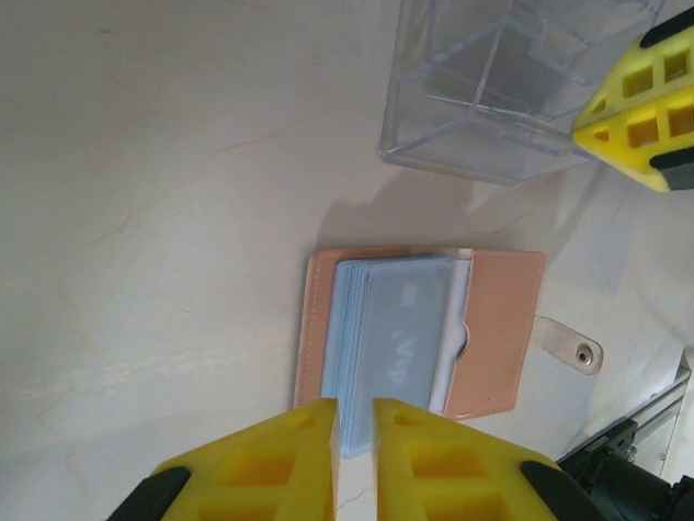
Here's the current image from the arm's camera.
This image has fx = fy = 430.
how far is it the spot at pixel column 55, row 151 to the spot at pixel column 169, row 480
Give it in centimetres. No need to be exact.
Around 10 centimetres, point to point.
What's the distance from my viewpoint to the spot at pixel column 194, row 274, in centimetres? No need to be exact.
I'd estimate 15 centimetres.
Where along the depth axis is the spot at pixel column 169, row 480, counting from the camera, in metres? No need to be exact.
0.06 metres from the camera.
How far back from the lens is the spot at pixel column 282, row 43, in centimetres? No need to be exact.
It's roughly 15 centimetres from the lens.
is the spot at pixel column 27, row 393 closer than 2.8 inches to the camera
no
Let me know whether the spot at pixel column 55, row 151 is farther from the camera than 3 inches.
yes
